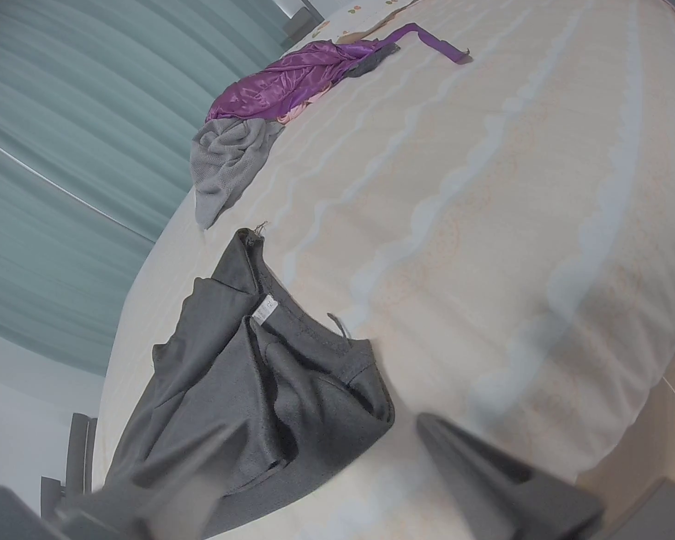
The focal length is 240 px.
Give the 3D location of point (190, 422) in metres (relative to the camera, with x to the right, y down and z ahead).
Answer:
(-0.124, 0.125, 0.155)

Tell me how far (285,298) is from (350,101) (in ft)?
0.938

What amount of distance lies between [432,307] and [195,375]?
8.10 inches

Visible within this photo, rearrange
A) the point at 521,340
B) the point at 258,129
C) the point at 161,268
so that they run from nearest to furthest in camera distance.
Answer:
1. the point at 521,340
2. the point at 258,129
3. the point at 161,268

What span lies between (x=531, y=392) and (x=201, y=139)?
1.656 ft

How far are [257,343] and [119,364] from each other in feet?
2.583

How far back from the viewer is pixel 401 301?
0.113 metres

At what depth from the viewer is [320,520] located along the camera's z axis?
76 mm

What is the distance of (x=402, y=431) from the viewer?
0.270 ft

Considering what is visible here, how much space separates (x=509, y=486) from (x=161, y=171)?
1802 mm

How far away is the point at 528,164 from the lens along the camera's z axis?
0.105m

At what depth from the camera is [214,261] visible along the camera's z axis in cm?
30.0

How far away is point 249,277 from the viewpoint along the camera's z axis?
19.9 centimetres

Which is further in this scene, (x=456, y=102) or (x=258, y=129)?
(x=258, y=129)

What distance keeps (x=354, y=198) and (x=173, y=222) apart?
3.525 ft

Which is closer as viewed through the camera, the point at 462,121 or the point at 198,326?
the point at 462,121

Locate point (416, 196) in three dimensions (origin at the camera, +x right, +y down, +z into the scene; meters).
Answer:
(0.048, -0.045, 0.141)

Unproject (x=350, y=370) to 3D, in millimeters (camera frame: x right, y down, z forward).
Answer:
(7, 46, 106)

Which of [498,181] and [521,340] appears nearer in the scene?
[521,340]

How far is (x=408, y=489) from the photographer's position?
0.227ft

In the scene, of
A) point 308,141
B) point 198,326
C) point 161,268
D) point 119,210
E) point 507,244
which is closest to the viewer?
point 507,244

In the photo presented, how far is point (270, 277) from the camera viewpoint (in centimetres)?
19.4

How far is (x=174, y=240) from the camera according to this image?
658 mm
